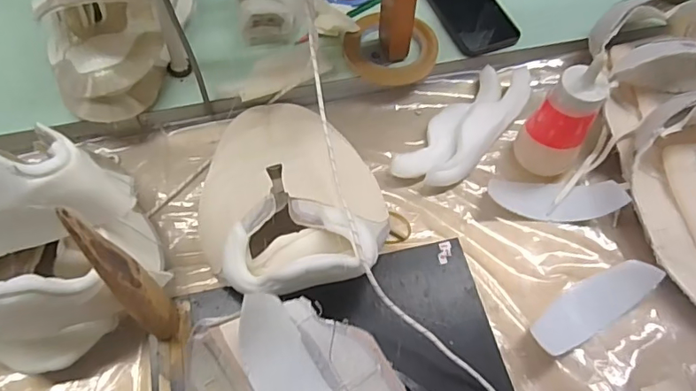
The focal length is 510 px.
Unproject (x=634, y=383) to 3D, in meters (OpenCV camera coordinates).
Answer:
(0.259, 0.170, 0.464)

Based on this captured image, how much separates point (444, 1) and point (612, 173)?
30.4 centimetres

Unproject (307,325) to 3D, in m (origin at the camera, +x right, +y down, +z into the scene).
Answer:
(-0.024, 0.078, 0.306)

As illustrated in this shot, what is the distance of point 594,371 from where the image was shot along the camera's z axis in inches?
18.54

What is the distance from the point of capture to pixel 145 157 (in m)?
0.582

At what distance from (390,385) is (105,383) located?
11.51 inches

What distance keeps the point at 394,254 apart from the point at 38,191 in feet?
1.010

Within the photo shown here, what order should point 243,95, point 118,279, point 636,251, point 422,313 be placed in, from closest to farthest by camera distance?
point 118,279
point 422,313
point 636,251
point 243,95

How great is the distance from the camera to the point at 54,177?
38.3 cm

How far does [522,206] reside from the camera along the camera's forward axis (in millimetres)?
549

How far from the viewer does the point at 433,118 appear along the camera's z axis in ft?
1.967

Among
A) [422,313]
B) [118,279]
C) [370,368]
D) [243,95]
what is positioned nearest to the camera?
[370,368]

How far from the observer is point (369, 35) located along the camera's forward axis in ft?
2.088

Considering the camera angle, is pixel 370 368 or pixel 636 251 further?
pixel 636 251

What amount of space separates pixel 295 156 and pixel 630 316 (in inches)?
14.47

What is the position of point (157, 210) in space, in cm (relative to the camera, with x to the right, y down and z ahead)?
(-20.2, 1.6, 54.3)

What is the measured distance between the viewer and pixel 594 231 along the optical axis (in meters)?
0.544

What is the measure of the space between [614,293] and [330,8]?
0.459m

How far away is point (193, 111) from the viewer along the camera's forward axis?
0.597m

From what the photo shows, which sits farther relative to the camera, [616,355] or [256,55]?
[256,55]

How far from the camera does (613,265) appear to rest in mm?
518

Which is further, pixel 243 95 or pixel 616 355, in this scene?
pixel 243 95

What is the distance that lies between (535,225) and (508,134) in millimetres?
117
